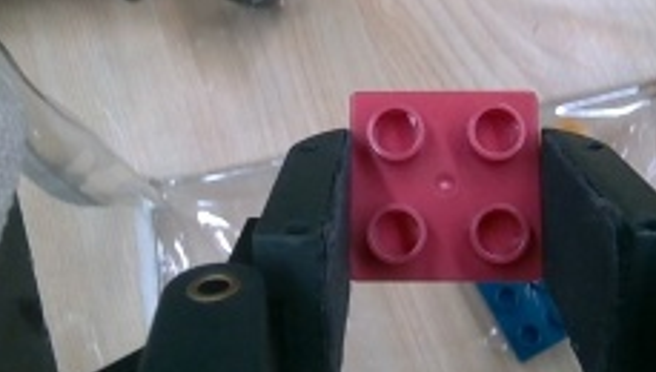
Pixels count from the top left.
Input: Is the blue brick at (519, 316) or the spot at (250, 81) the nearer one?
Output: the blue brick at (519, 316)
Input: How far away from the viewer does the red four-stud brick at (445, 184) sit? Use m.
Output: roughly 0.113 meters
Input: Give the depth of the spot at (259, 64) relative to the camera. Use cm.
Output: roughly 29.1 centimeters
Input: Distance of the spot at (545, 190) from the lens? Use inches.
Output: roughly 4.1 inches
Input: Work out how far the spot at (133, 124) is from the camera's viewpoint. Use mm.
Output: roughly 292 millimeters
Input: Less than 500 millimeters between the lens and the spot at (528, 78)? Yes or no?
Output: yes
